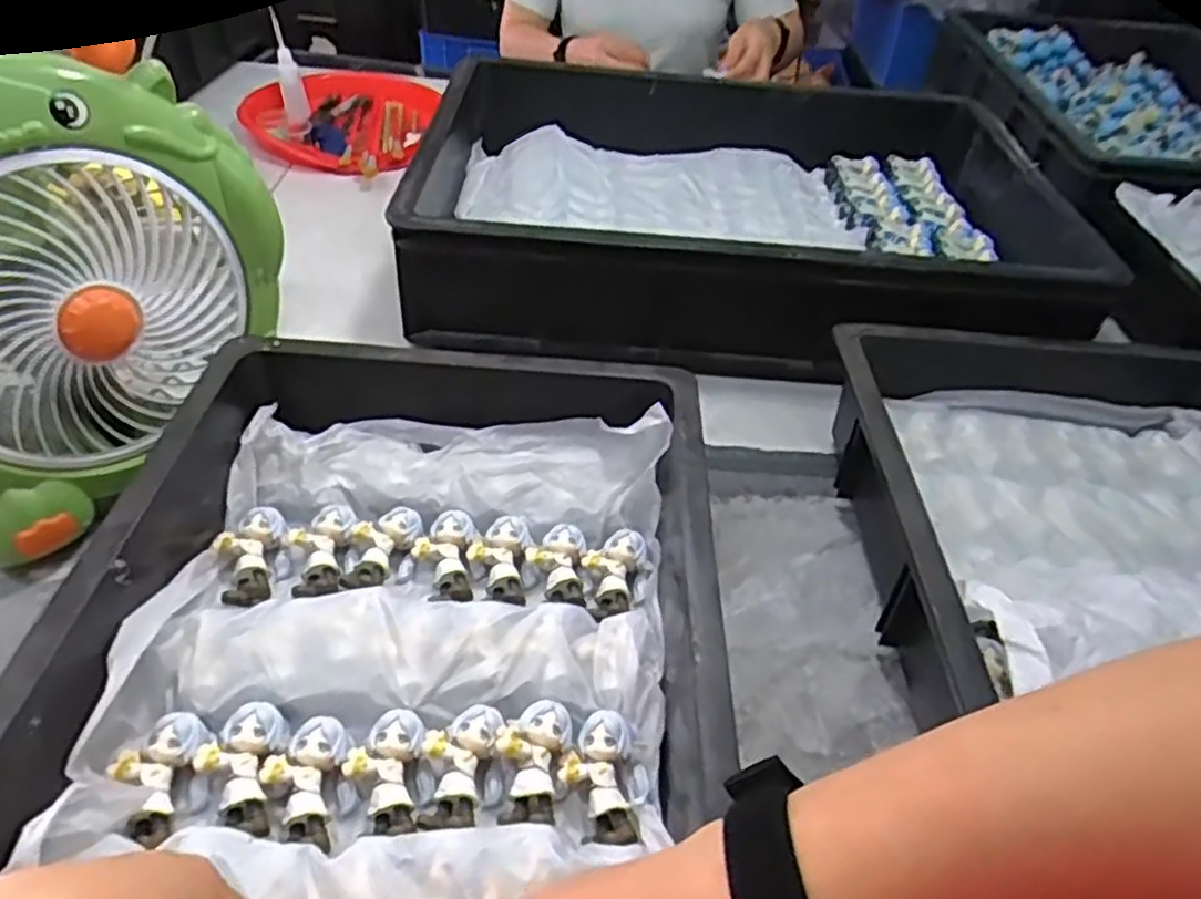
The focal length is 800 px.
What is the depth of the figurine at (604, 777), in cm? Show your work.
Endpoints: (600, 710), (614, 845)
Physical size ≈ 6.5 cm
Size in pixels = √((614 - 600)² + (845 - 710)²) = 136 px
Distance = focal length × physical size / size in pixels = 800 × 6.5 / 136 = 38.2 cm
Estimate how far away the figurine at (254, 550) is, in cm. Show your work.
Endpoints: (258, 507), (234, 605)
Physical size ≈ 5.9 cm
Size in pixels = √((258 - 234)² + (605 - 507)²) = 101 px
Distance = focal length × physical size / size in pixels = 800 × 5.9 / 101 = 46.7 cm
